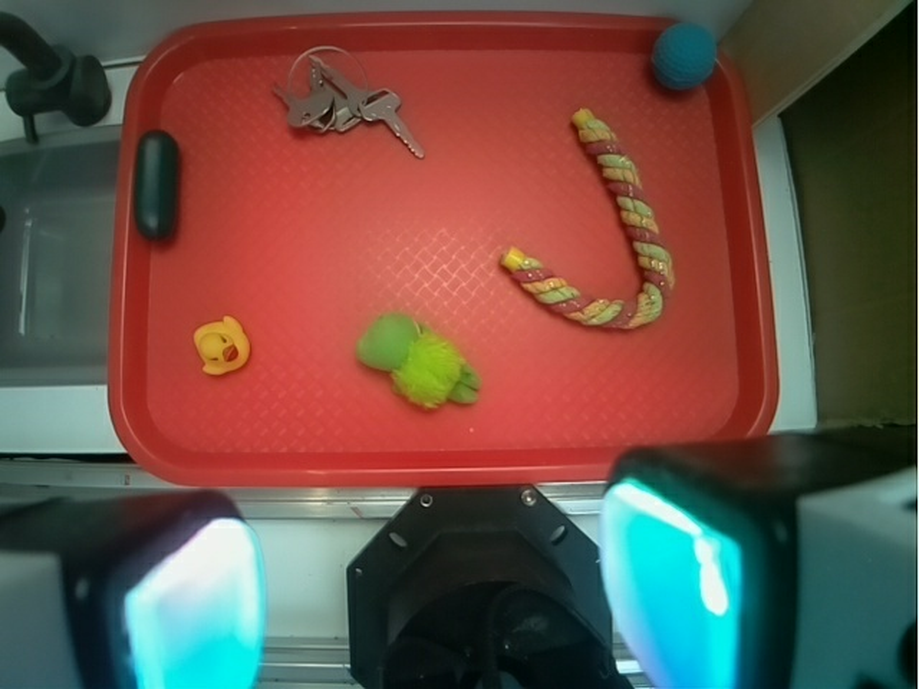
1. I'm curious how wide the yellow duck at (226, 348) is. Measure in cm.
Approximately 2.9 cm.
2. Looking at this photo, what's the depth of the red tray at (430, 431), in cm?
Looks like 28.2 cm.
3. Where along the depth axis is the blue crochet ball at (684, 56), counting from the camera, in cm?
Maybe 27.5 cm.
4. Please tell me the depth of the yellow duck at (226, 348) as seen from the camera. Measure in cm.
Roughly 27.7 cm from the viewpoint.
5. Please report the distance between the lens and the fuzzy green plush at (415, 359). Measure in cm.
I'd say 26.5 cm.
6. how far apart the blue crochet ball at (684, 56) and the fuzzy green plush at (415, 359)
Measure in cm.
Just about 24.8 cm.
